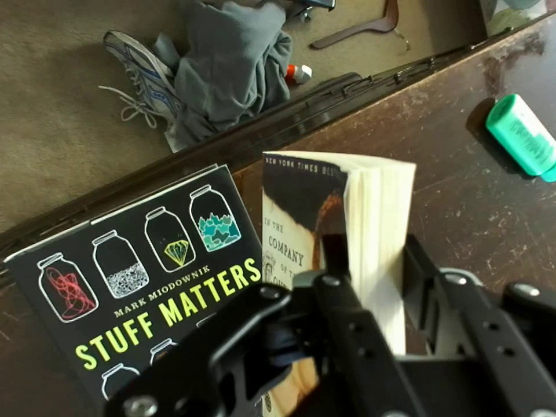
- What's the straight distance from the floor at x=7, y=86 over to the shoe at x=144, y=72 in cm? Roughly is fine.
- Roughly 31 centimeters.
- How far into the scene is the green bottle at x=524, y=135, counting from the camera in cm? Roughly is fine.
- Somewhere near 39 centimeters.
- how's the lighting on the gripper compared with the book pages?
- The gripper is dark with little detail showing, while the page edges are brightly lit.
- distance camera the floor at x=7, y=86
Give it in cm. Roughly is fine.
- The depth is 97 centimeters.
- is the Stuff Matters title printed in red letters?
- No, the title is in yellow-green letters.
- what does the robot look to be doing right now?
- It looks to be grasping or handling a paperback book with its gripper.
